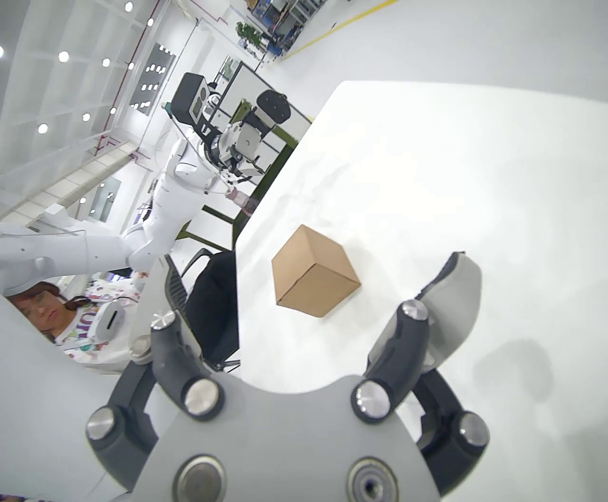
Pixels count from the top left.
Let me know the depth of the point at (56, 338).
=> I'd estimate 72.7 cm.
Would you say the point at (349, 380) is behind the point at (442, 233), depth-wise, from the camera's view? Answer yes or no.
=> no
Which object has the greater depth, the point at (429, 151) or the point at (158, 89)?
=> My answer is the point at (158, 89).
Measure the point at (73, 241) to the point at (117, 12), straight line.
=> That's roughly 725.4 cm.
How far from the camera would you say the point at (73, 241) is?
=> The point at (73, 241) sits about 46.4 cm away.
